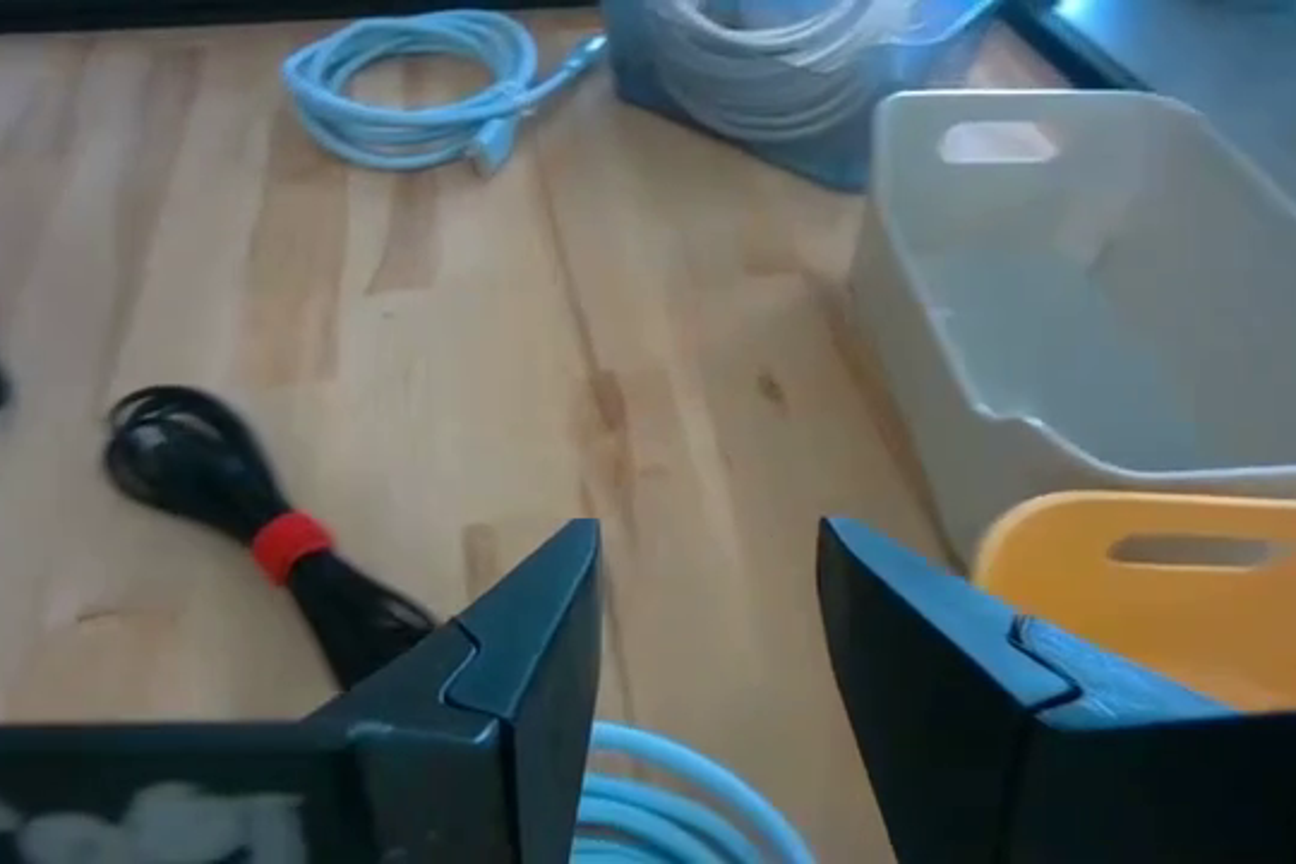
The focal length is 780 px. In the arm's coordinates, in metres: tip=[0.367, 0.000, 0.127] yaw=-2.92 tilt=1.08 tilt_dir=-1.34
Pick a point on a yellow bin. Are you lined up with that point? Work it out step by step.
Yellow bin: pixel (1251, 596)
Spot straight below the gripper: (696, 819)
Gap right in the image ≈ 0.158 m
Gap up in the image ≈ 0.050 m
Image right, in the arm's axes = (cos(yaw), sin(yaw)) = (cos(-2.92), sin(-2.92)) = (-0.976, -0.220)
Image up, in the arm's axes = (-sin(yaw), cos(yaw)) = (0.220, -0.976)
Move = gap right · image right + gap up · image up = 0.158 · (-0.976, -0.220) + 0.050 · (0.220, -0.976) = (-0.143, -0.084) m
Goal = tip + move = (0.367, 0.000) + (-0.143, -0.084) = (0.224, -0.084) m
Distance to move = √((-0.143)² + (-0.084)²) = 0.166 m
Lined up (within 0.02 m)? 0.166 ≥ 0.02, so no
